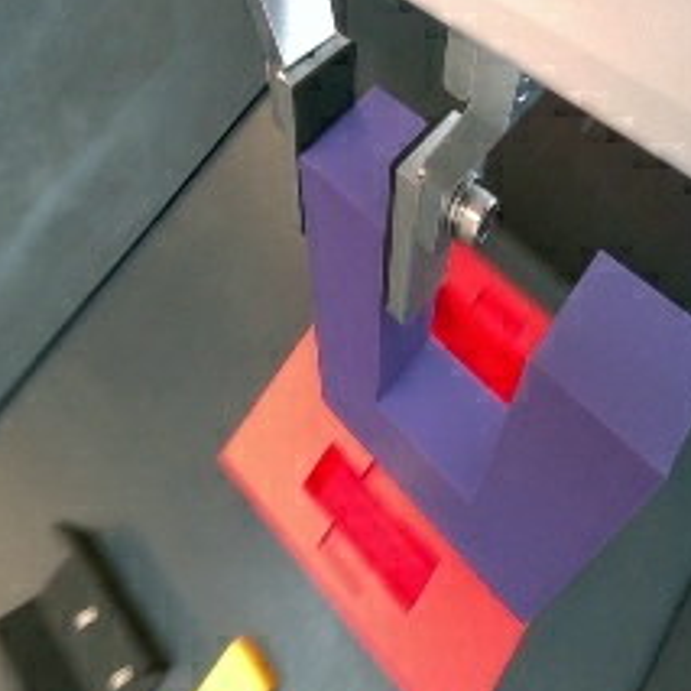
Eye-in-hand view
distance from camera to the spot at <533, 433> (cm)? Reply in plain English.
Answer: In camera coordinates, the spot at <533, 433> has a depth of 11.7 centimetres.
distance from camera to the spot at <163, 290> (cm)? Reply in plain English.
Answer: In camera coordinates, the spot at <163, 290> has a depth of 51.2 centimetres.
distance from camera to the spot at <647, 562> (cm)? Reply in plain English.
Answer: In camera coordinates, the spot at <647, 562> has a depth of 39.0 centimetres.
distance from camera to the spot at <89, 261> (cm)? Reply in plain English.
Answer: In camera coordinates, the spot at <89, 261> has a depth of 51.1 centimetres.
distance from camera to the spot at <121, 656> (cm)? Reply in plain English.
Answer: In camera coordinates, the spot at <121, 656> has a depth of 40.7 centimetres.
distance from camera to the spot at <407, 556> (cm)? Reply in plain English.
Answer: In camera coordinates, the spot at <407, 556> has a depth of 40.1 centimetres.
